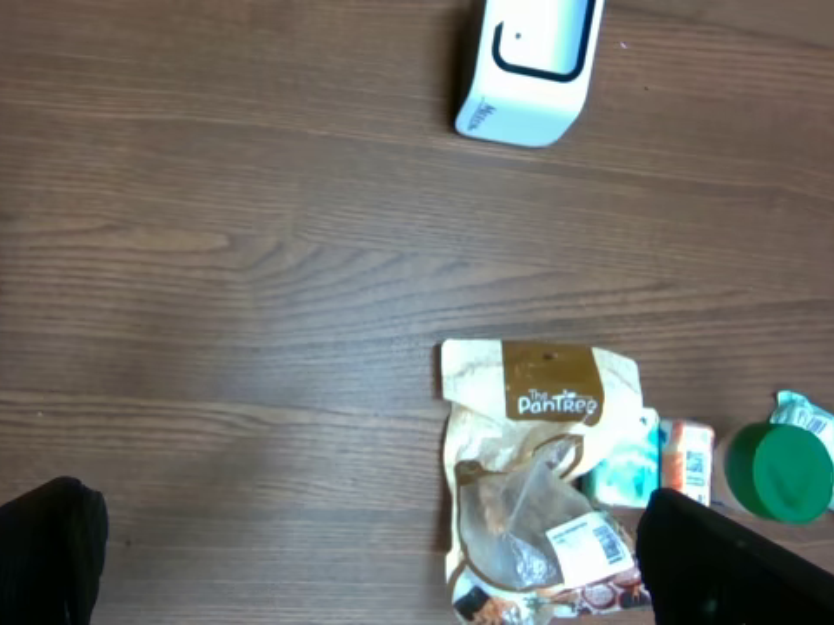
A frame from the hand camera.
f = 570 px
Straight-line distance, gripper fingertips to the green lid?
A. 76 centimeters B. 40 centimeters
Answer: B.
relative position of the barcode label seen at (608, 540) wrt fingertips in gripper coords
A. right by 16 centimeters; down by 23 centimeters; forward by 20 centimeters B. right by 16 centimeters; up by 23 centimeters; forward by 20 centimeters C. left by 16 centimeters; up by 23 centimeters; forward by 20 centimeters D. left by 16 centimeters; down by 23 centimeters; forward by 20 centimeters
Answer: A.
